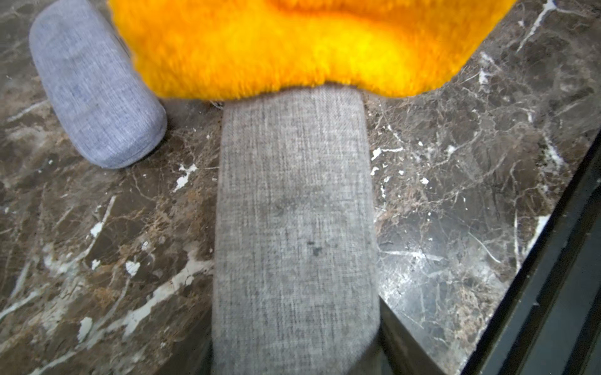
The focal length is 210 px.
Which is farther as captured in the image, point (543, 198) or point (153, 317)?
point (543, 198)

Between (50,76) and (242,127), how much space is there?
18.4 centimetres

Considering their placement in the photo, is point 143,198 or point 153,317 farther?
point 143,198

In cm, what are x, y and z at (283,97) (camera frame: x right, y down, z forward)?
(-0.5, -3.1, 7.7)

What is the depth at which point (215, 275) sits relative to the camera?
0.07 metres

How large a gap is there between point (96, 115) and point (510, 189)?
1.040ft

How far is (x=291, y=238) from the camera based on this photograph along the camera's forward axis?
7.0 centimetres

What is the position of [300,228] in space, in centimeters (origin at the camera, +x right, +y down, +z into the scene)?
(0.1, 1.3, 7.0)

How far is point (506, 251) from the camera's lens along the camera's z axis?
0.517 feet

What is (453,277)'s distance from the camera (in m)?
0.15

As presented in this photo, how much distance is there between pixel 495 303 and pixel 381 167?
0.386 ft

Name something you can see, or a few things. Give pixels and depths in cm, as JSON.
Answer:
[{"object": "case", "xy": [296, 227], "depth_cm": 7.0}, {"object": "orange fluffy cloth", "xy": [292, 49], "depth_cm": 6.3}]

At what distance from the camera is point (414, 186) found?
17.1cm

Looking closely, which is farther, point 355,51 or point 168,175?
point 168,175

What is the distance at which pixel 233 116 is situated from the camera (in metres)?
0.08

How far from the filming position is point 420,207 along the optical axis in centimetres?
16.6

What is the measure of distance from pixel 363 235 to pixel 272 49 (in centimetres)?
6.3

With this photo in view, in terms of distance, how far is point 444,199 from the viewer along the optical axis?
0.17 metres
